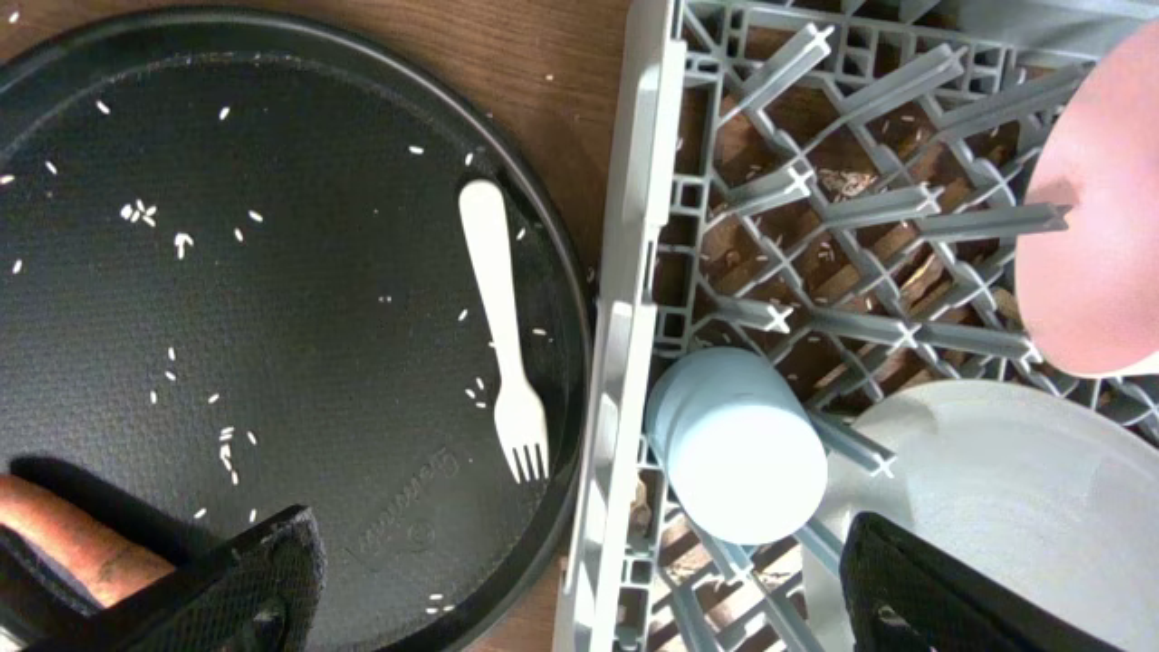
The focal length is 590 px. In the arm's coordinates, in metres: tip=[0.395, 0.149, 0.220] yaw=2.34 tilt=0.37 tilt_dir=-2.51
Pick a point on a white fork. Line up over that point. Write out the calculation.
White fork: pixel (520, 422)
Spot straight below the gripper: (555, 363)
Gap right in the picture ≈ -0.019 m
Gap up in the picture ≈ -0.032 m
Picture right, in the arm's axes = (cos(yaw), sin(yaw)) = (cos(2.34), sin(2.34)) = (-0.696, 0.718)
Picture up, in the arm's axes = (-sin(yaw), cos(yaw)) = (-0.718, -0.696)
Move = gap right · picture right + gap up · picture up = -0.019 · (-0.696, 0.718) + (-0.032) · (-0.718, -0.696) = (0.036, 0.009) m
Target = tip + move = (0.395, 0.149) + (0.036, 0.009) = (0.431, 0.158) m
Distance to move = √(0.036² + 0.009²) = 0.037 m
Lined up before the move (within 0.02 m)? 0.037 ≥ 0.02, so no
